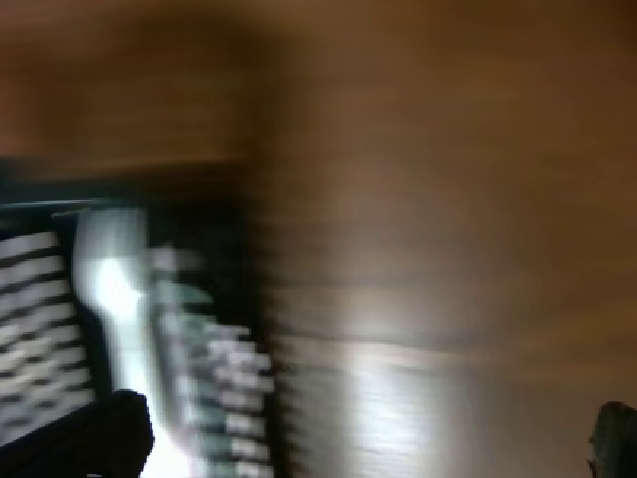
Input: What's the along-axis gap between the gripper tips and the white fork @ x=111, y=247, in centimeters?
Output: 15 cm
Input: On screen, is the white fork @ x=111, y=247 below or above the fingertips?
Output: above
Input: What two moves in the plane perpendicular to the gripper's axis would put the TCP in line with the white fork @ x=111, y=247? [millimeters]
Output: left 133 mm; down 24 mm
